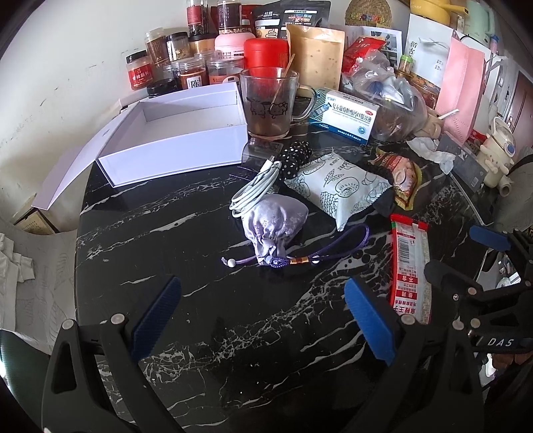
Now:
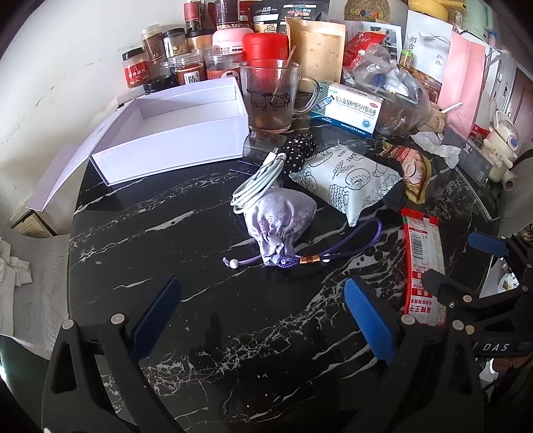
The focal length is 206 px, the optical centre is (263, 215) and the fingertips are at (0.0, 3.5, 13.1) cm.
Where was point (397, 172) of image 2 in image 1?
[387, 180]
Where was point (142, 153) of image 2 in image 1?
[146, 157]
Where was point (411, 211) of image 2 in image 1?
[401, 216]
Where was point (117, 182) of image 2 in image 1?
[123, 184]
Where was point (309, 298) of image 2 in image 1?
[299, 296]
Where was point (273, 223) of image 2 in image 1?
[267, 227]
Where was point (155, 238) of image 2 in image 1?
[159, 239]
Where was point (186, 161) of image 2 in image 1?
[188, 166]
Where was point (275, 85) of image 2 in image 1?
[274, 93]
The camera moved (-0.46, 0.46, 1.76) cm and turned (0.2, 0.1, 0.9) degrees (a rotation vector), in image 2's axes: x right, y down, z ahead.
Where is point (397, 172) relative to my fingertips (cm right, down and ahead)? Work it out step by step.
Match in image 1: (387, 180)
Lens distortion: too large to triangulate
Depth ≈ 19.1 cm
Right of the camera ≈ 15.1 cm
Down from the camera ≈ -4.7 cm
Offset = (right, down, depth) − fingertips = (15.1, -4.7, 19.1) − (0.0, 3.5, 13.1) = (15.1, -8.2, 6.0) cm
Would closing now pinch that exact spot? no
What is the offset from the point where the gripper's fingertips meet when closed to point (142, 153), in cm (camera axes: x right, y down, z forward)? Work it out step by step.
Match in image 1: (146, 157)
Lens distortion: too large to triangulate
Depth ≈ 22.0 cm
Right of the camera ≈ -15.5 cm
Down from the camera ≈ -7.9 cm
Offset = (right, down, depth) − fingertips = (-15.5, -7.9, 22.0) − (0.0, 3.5, 13.1) = (-15.5, -11.4, 8.9) cm
Would closing now pinch that exact spot? no
